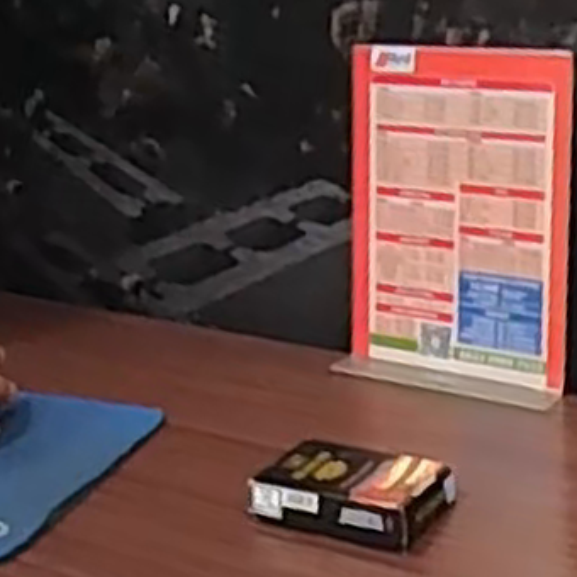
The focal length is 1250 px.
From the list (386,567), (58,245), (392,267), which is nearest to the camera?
(386,567)

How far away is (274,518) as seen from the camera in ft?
2.14

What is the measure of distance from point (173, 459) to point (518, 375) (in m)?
0.22

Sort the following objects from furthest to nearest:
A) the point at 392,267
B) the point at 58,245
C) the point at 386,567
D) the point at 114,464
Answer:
the point at 58,245
the point at 392,267
the point at 114,464
the point at 386,567

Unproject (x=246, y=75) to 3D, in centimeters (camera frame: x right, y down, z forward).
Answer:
(-3.0, -15.1, 87.4)

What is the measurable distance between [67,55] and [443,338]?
37.8cm

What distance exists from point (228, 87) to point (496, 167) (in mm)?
220

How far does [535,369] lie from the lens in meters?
0.79

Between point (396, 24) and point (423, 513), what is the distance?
0.32 m

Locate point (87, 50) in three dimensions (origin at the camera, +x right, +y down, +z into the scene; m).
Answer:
(-0.155, -0.184, 0.953)

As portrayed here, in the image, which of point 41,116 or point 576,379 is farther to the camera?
point 41,116

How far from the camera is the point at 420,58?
788 mm

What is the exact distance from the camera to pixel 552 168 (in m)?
0.75

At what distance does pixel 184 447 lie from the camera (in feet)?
2.51

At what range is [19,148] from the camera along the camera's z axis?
1030mm

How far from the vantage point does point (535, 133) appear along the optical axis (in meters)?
0.75

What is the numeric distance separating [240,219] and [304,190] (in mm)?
64

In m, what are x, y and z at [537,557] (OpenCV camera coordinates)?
(0.121, 0.131, 0.618)

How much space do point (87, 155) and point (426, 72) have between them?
0.32 m

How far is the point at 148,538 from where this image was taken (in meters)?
0.68

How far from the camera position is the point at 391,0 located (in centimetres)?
78.8

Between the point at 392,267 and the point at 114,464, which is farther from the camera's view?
the point at 392,267

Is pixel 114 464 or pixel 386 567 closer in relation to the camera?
pixel 386 567
